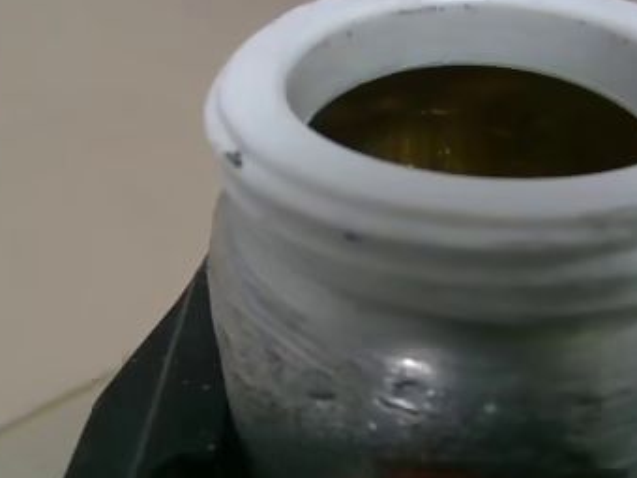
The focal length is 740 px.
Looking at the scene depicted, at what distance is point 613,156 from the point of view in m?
0.066

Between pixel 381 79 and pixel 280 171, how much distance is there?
0.065 feet

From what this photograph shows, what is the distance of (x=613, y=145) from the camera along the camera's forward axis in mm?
66

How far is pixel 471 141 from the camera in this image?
0.236 ft

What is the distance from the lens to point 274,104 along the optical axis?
2.27 inches

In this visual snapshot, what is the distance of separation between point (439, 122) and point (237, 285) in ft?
0.087

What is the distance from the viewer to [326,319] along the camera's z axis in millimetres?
54

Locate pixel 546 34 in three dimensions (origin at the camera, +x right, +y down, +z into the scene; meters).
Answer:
(0.020, -0.018, 0.064)

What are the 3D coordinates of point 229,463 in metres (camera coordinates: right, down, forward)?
(-0.007, 0.018, 0.062)

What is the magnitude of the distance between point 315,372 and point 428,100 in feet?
0.096

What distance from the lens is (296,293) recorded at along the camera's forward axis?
5.5 centimetres

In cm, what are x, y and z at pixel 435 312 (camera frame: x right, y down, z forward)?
(0.8, 0.5, 5.2)

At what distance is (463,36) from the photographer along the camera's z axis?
0.217 feet

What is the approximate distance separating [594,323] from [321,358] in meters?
0.020

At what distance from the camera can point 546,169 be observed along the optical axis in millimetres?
71

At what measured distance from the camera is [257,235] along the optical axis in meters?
0.056

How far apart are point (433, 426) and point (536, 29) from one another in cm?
3.6
